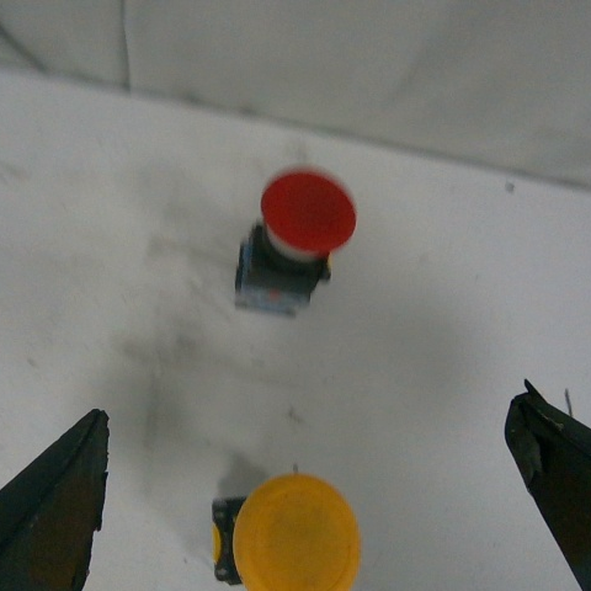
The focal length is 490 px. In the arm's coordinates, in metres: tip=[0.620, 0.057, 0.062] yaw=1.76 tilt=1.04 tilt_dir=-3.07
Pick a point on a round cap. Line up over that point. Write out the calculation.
Round cap: at (296, 533)
Where the gripper would land: (209, 491)
Gap right in the picture ~ 0.017 m
Gap up in the picture ~ -0.019 m
Picture right, in the arm's axes = (cos(yaw), sin(yaw)) = (cos(1.76), sin(1.76)) = (-0.188, 0.982)
Picture up, in the arm's axes = (-sin(yaw), cos(yaw)) = (-0.982, -0.188)
Move = gap right * picture right + gap up * picture up = 0.017 * (-0.188, 0.982) + (-0.019) * (-0.982, -0.188) = (0.015, 0.020) m
Target = tip + move = (0.620, 0.057) + (0.015, 0.020) = (0.635, 0.077) m
Distance to move = sqrt(0.015**2 + 0.020**2) = 0.025 m
Lined up already (within 0.02 m)? 0.025 >= 0.02, so no
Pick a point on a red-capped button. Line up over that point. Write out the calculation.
Red-capped button: at (308, 213)
Where the gripper would land: (209, 491)
Gap right in the picture ~ 0.022 m
Gap up in the picture ~ 0.089 m
Picture right, in the arm's axes = (cos(yaw), sin(yaw)) = (cos(1.76), sin(1.76)) = (-0.188, 0.982)
Picture up, in the arm's axes = (-sin(yaw), cos(yaw)) = (-0.982, -0.188)
Move = gap right * picture right + gap up * picture up = 0.022 * (-0.188, 0.982) + 0.089 * (-0.982, -0.188) = (-0.092, 0.005) m
Target = tip + move = (0.620, 0.057) + (-0.092, 0.005) = (0.528, 0.062) m
Distance to move = sqrt((-0.092)**2 + 0.005**2) = 0.092 m
Lined up already (within 0.02 m)? 0.092 >= 0.02, so no
